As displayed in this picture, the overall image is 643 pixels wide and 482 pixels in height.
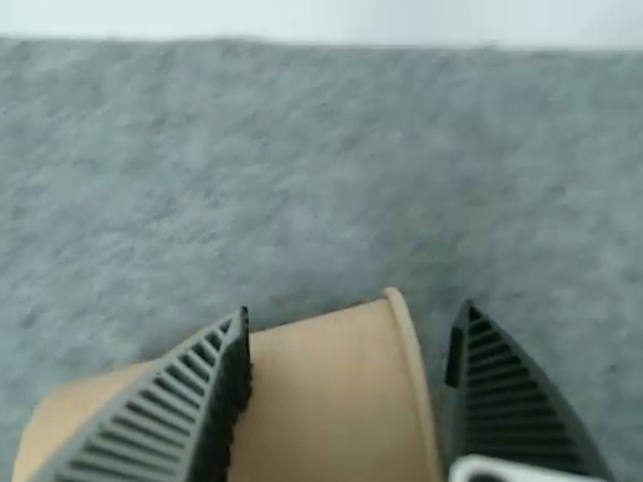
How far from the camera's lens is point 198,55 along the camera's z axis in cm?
19.8

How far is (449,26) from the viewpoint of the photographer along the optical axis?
19.6 cm

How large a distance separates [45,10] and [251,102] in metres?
0.087

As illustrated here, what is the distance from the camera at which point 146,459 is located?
0.084 metres

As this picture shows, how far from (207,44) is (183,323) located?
10.0cm

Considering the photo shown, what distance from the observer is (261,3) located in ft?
0.649

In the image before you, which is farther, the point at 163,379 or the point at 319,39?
the point at 319,39

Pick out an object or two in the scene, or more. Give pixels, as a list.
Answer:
- tan paper cup [322, 426]

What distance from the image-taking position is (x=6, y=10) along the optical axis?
20.2 cm

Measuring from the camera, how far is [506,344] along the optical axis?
111 millimetres

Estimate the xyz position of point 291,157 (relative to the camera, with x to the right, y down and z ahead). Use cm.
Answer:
(-1.0, -2.8, 18.5)

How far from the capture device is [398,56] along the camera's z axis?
19.5 cm

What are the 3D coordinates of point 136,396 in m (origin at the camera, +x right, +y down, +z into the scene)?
(-0.032, 0.027, 0.096)

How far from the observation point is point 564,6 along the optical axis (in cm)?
19.4

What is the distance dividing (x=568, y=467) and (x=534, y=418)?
0.039ft

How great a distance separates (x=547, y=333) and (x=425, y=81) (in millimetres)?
91

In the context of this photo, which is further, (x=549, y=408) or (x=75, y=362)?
(x=75, y=362)
